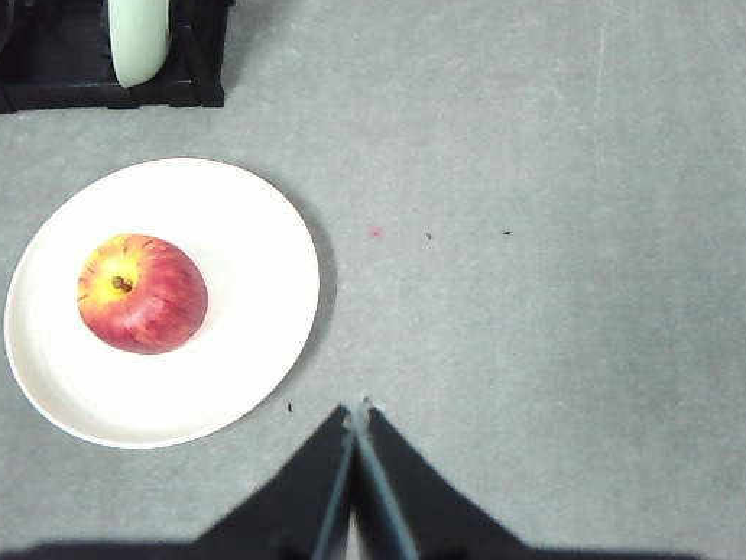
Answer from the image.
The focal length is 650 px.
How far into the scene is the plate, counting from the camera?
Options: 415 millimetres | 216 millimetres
415 millimetres
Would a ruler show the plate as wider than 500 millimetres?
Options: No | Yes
No
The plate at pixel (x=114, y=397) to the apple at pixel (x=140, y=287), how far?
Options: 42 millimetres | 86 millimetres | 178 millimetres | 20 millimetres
86 millimetres
